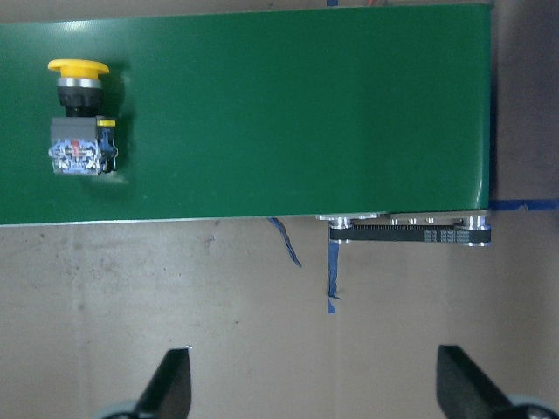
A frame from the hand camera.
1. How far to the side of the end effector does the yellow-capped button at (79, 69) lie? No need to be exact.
16 cm to the left
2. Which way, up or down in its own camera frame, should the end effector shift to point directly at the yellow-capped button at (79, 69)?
up
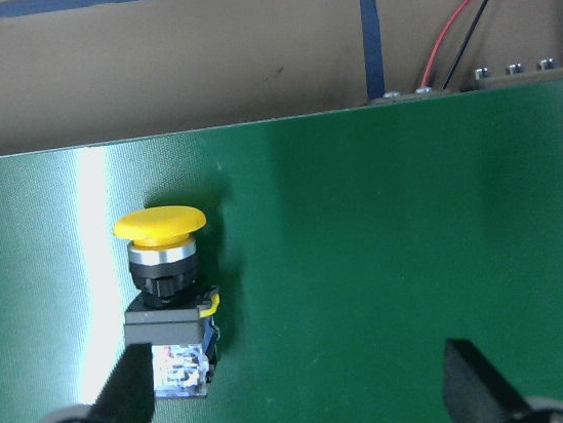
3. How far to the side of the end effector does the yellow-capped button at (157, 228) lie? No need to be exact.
6 cm to the left
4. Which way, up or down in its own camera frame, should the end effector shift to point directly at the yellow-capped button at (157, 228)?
up
